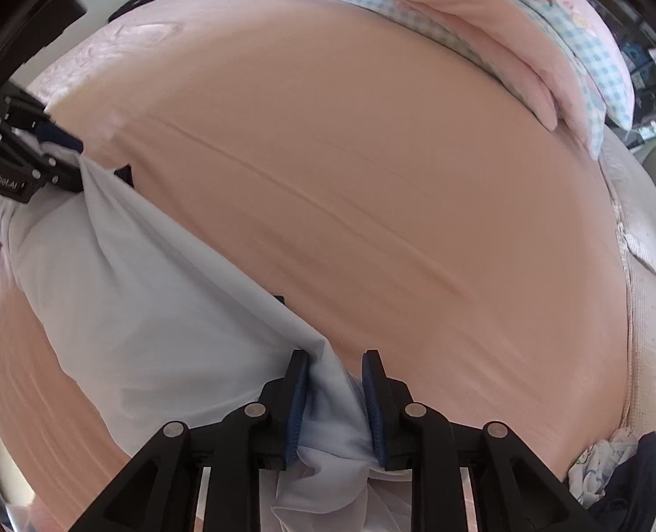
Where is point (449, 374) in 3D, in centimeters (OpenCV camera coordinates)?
(7.9, 6.9, 15.4)

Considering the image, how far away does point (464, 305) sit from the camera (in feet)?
0.568

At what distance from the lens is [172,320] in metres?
0.122

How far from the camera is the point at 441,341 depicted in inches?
6.35

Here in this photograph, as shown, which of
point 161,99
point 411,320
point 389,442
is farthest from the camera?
point 161,99

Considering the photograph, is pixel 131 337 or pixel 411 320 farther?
pixel 411 320

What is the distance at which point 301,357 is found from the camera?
102 mm

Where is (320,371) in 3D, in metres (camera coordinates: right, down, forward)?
(-0.003, 0.042, 0.104)

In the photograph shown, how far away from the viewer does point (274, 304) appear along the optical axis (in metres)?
0.120

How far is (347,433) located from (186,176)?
0.197 metres

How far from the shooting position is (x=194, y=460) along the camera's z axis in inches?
2.15

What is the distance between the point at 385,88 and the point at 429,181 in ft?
0.472

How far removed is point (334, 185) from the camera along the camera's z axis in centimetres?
19.2

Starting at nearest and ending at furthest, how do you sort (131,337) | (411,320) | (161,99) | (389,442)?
(389,442) < (131,337) < (411,320) < (161,99)

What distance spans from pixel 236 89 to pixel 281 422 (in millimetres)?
288

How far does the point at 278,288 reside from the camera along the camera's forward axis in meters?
0.159

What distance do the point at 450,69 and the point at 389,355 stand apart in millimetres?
446

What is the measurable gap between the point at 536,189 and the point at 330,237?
0.873ft

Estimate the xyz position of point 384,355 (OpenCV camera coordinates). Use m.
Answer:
(0.033, 0.053, 0.153)

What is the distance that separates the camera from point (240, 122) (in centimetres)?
20.7

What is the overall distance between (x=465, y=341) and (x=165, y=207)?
23.0 cm

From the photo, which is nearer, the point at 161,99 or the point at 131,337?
the point at 131,337

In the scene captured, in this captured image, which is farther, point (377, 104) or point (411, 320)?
point (377, 104)
